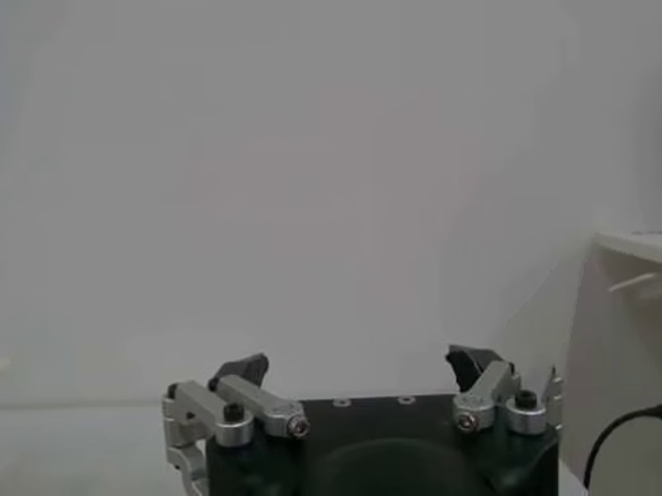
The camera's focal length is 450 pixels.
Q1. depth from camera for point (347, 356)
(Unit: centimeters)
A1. 60.1 cm

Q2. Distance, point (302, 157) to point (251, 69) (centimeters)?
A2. 12.1 cm

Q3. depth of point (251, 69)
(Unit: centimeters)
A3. 54.1 cm

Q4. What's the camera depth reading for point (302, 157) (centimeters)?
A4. 55.8 cm

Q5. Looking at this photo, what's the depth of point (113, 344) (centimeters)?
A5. 59.6 cm

